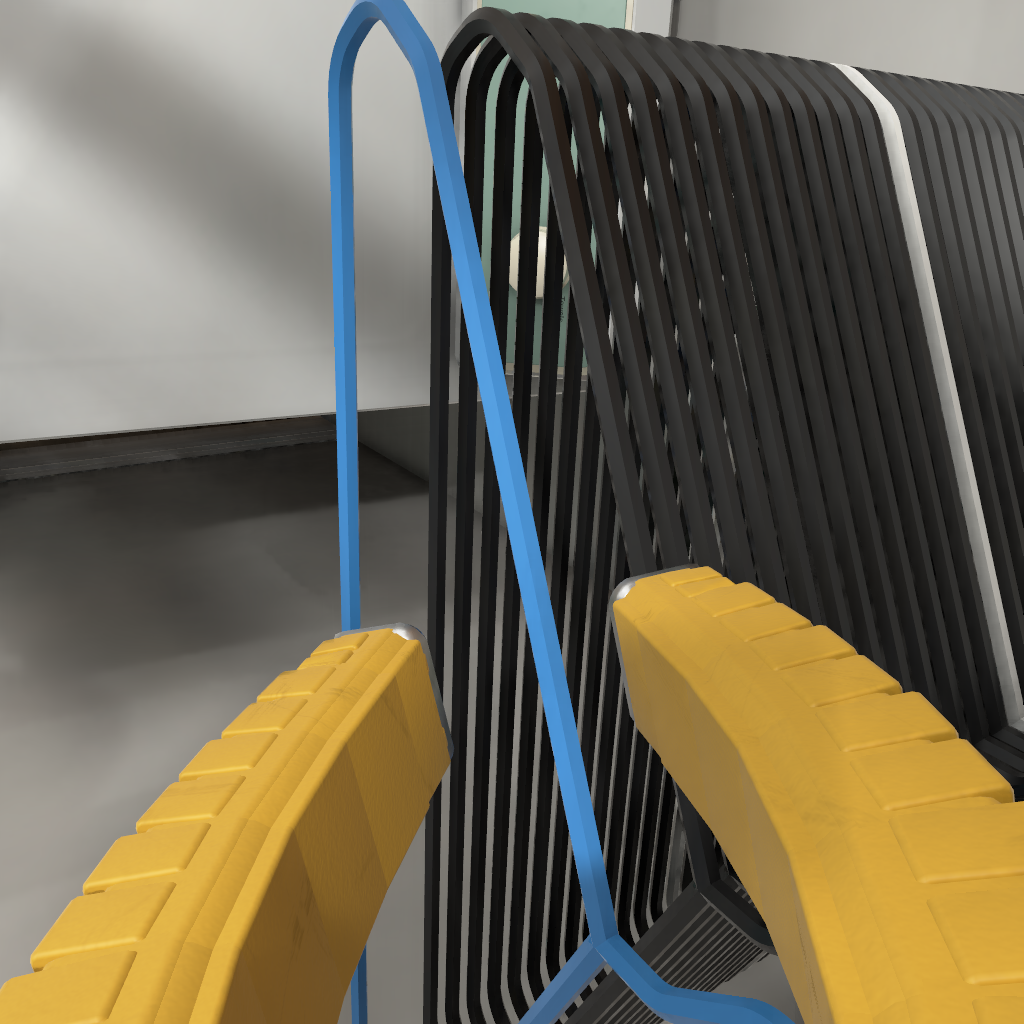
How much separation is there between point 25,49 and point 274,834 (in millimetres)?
650

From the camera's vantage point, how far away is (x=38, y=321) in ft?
2.094

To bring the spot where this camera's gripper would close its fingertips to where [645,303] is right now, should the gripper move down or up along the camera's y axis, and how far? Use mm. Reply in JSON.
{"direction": "up", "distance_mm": 86}

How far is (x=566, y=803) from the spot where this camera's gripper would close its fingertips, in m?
0.057

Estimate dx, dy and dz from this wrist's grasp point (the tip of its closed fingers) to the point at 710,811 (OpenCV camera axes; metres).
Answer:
(0.025, 0.012, -0.037)

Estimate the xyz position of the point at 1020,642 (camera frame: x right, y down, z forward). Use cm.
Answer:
(17.4, 4.5, 30.8)

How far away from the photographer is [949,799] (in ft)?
0.278

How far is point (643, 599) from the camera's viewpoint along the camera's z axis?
0.500 feet

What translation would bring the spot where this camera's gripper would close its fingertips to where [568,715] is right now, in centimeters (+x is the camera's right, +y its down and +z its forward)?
(1.0, 1.7, 4.3)

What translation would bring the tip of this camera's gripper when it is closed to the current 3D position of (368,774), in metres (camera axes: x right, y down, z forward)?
(-0.024, 0.009, -0.032)

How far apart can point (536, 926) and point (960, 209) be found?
1.140ft

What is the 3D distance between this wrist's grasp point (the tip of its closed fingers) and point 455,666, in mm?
181

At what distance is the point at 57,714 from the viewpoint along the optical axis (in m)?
0.813

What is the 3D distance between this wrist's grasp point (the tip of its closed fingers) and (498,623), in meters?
0.854

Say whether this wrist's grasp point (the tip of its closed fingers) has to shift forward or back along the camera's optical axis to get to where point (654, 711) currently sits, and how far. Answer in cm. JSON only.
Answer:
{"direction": "back", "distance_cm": 1.8}

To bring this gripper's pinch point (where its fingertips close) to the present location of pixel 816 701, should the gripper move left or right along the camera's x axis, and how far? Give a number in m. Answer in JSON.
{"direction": "right", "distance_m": 0.032}

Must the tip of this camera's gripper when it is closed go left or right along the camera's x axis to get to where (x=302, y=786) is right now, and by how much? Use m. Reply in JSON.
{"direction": "left", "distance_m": 0.030}

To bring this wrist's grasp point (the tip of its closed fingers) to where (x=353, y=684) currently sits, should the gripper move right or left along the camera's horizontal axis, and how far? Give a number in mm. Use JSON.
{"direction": "left", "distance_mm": 28}

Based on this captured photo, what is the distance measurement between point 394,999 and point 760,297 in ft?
1.573

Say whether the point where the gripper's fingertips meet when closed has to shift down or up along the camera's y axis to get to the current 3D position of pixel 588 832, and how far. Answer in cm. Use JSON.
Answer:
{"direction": "down", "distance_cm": 4.3}
